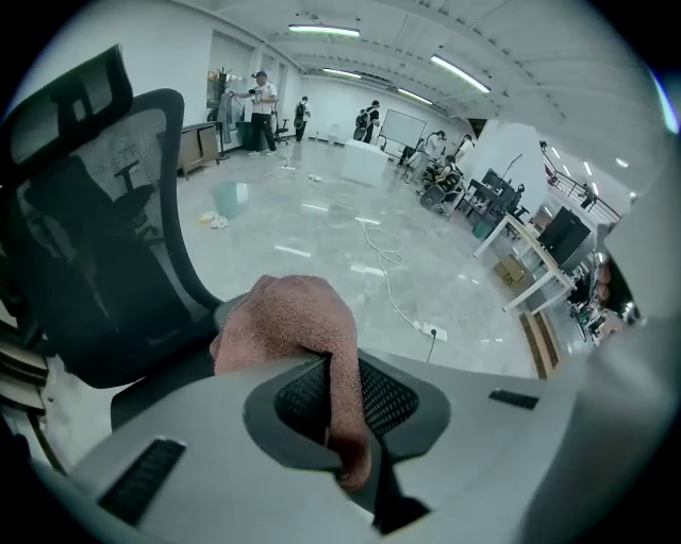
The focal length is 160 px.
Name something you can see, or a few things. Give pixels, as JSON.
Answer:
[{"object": "mesh backrest", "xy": [96, 211]}, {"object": "cloth", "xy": [289, 318]}]

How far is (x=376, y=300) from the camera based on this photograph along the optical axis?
1064mm

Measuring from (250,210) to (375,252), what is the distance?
1.258 metres

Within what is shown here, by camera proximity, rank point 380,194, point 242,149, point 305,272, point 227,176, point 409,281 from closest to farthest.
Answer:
point 305,272 < point 409,281 < point 227,176 < point 380,194 < point 242,149

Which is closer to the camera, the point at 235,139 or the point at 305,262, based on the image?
the point at 305,262

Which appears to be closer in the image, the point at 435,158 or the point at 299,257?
the point at 299,257

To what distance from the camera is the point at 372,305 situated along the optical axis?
1030 millimetres

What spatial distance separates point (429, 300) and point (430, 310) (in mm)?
102

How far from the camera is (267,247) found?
45.19 inches

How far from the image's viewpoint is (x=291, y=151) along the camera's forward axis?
3.269 m

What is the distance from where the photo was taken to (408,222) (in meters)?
1.995

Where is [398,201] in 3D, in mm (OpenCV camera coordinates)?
(953, -1138, 2434)

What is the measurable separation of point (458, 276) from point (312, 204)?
1.775 m

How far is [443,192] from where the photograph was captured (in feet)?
8.198

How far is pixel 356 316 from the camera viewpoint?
37.46 inches

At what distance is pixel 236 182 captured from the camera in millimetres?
1753

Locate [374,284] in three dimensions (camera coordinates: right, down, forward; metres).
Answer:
(0.245, 0.102, 1.153)

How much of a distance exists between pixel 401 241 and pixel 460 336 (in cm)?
105.7
